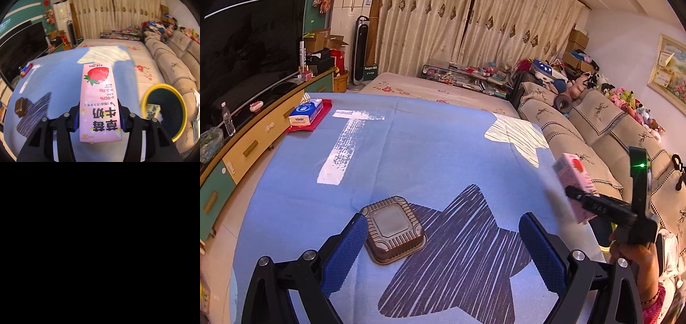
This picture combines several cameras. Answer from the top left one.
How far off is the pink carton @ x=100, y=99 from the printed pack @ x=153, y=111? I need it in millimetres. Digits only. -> 311
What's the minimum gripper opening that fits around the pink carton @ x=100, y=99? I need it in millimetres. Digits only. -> 45
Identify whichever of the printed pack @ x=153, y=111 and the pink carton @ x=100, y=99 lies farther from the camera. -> printed pack
